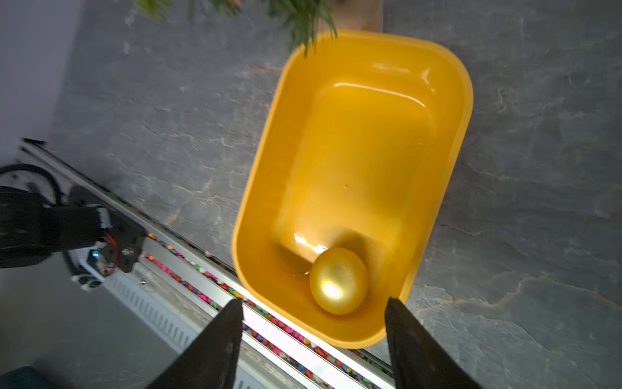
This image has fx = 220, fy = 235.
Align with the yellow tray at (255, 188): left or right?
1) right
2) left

2) left

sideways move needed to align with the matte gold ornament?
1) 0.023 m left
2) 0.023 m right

2) 0.023 m right

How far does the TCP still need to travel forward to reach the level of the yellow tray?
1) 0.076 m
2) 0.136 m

2) 0.136 m

